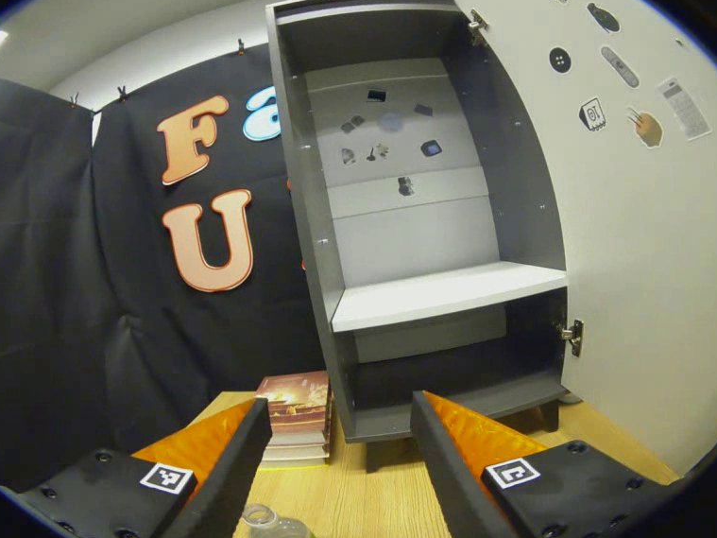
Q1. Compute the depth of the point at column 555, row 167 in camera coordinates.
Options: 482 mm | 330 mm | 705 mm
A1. 330 mm

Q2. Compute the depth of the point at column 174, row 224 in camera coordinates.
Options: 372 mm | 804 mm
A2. 804 mm

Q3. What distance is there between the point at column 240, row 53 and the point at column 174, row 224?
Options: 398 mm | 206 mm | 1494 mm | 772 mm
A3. 772 mm

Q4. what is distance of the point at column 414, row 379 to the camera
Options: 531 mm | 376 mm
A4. 531 mm

